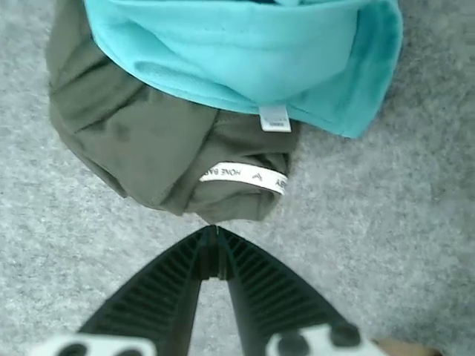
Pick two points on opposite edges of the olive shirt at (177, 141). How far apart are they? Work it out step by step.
Physical size ≈ 13.7 cm
Edge pixels: (48, 68), (279, 198)
Size in pixels = sqrt((279 - 48)^2 + (198 - 68)^2) = 265 px
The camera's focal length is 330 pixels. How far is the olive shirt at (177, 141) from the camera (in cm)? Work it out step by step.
Distance = focal length * physical size / size in pixels = 330 * 13.7 / 265 = 17.1 cm
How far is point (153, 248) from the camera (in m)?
0.222
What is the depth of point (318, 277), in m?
0.217
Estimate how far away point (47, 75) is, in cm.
19.1
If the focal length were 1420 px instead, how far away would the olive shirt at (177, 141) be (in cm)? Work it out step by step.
Distance = focal length * physical size / size in pixels = 1420 * 13.7 / 265 = 73.4 cm
